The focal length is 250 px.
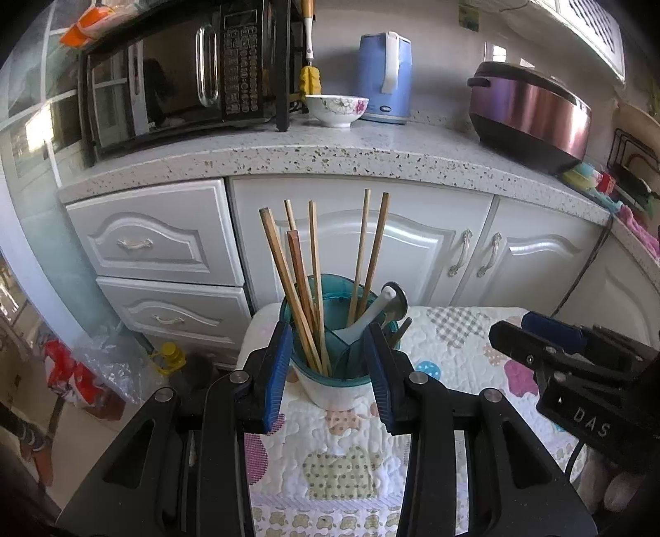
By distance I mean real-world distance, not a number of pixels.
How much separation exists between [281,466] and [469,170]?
0.47 meters

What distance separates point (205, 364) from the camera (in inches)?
24.30

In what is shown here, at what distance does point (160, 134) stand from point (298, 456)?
0.60 meters

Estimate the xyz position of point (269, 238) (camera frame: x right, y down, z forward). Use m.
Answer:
(-0.052, -0.029, 0.230)

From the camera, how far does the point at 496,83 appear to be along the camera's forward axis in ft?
1.17

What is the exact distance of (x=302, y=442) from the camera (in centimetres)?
25.9

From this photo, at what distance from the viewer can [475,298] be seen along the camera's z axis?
514 mm

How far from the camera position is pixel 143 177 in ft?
1.06

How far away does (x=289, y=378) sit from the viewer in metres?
0.33

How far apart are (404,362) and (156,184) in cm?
44.0

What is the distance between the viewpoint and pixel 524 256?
1.406 ft

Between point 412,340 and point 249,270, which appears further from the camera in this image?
point 249,270

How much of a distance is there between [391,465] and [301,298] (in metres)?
0.23

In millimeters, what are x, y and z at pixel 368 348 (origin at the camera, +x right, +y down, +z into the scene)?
(19, 35, 110)

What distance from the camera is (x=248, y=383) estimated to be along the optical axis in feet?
0.25

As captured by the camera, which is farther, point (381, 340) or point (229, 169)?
point (229, 169)

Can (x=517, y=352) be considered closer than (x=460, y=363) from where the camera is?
Yes
